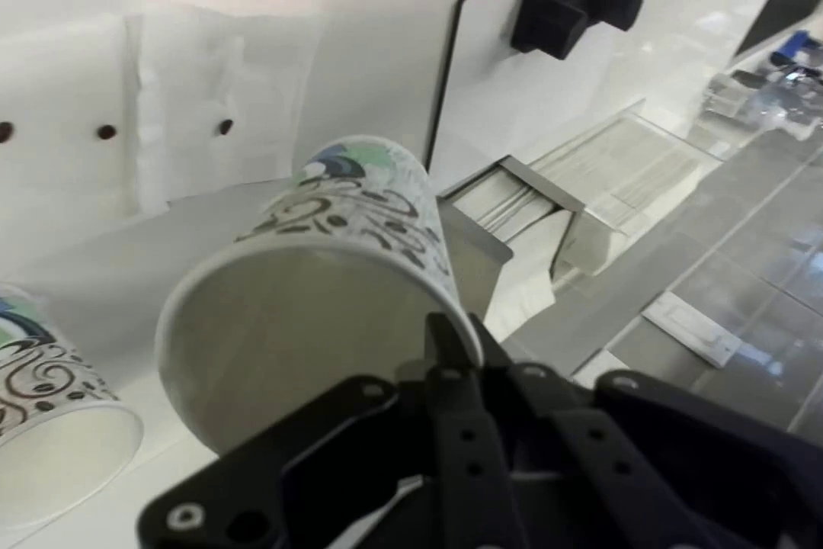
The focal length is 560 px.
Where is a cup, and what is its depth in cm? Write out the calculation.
Location: (40, 454)
Edge pixels: (14, 289), (54, 515)
Apparent size = sqrt((54 - 14)**2 + (515 - 289)**2) = 230 px
Physical size ~ 12.6 cm
Depth = focal length * physical size / apparent size = 560 * 12.6 / 230 = 30.7 cm
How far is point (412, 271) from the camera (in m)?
0.13
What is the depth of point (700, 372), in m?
0.68
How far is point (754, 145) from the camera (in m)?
1.00
